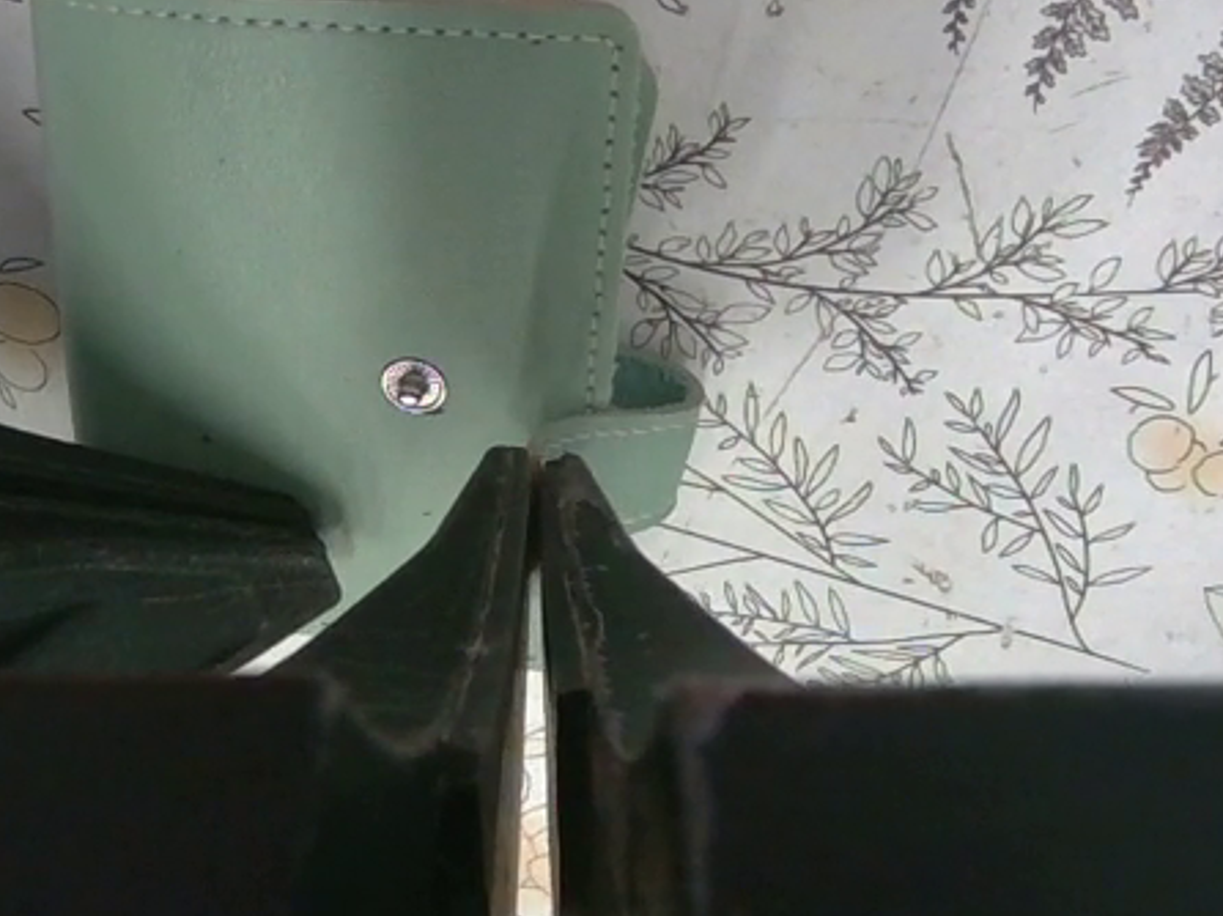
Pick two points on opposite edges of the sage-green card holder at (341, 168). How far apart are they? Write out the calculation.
Real size ≈ 7.9 cm
Edges: (62, 289), (624, 233)
Apparent size = √((624 - 62)² + (289 - 233)²) = 565 px
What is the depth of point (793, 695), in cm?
3.3
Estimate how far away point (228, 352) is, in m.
0.164
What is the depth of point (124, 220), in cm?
15.8
